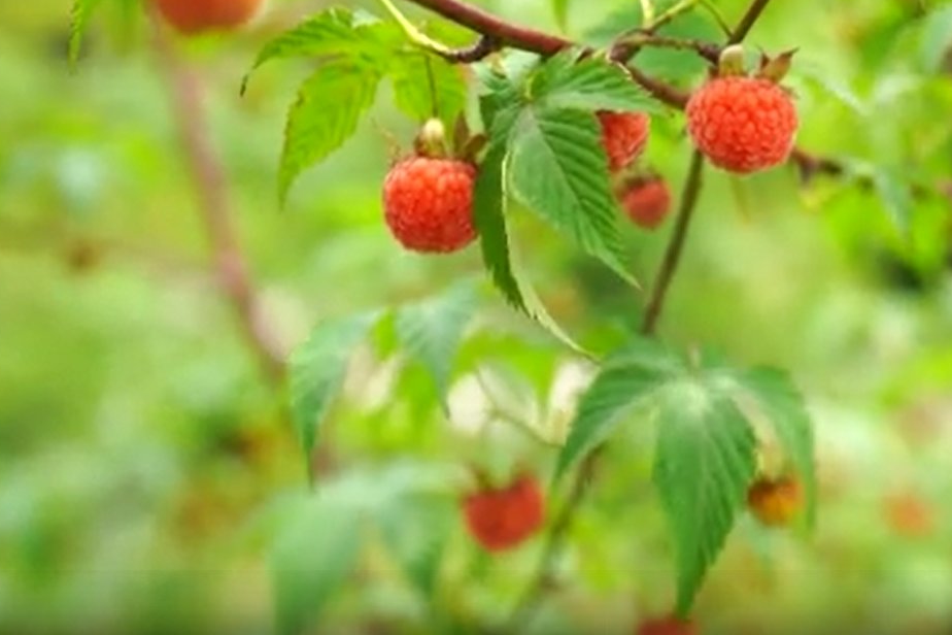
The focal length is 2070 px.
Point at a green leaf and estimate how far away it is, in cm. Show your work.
Location: (700, 477)
Edge pixels: (688, 612), (705, 385)
Size in pixels = sqrt((705 - 688)^2 + (612 - 385)^2) = 228 px
True size: about 2.8 cm
Depth = focal length * true size / size in pixels = 2070 * 2.8 / 228 = 25.4 cm
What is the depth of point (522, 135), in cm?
24.5
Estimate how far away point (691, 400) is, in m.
0.266
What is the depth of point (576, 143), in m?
0.245
